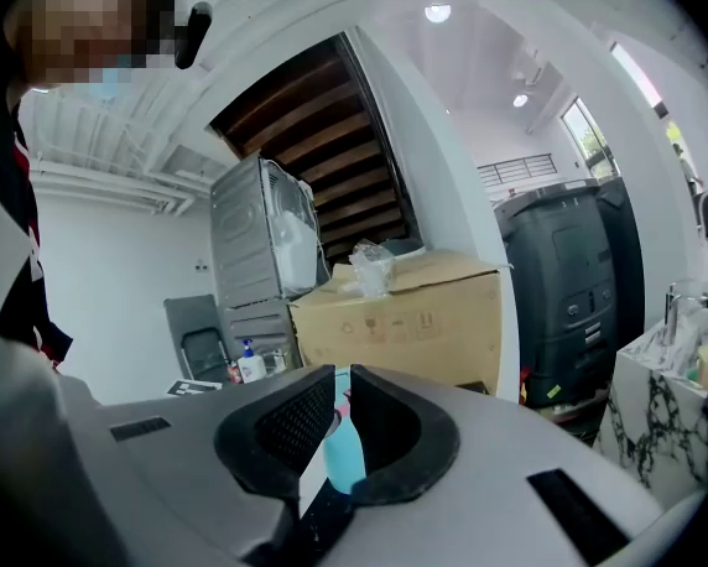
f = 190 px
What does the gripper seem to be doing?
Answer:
It seems to be holding or reaching for a light blue object between its black jaws.
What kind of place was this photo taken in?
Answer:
It looks like a white-walled utility or storage room with exposed ceiling beams and pipes.
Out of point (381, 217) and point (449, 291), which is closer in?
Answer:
point (449, 291)
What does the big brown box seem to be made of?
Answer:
Cardboard
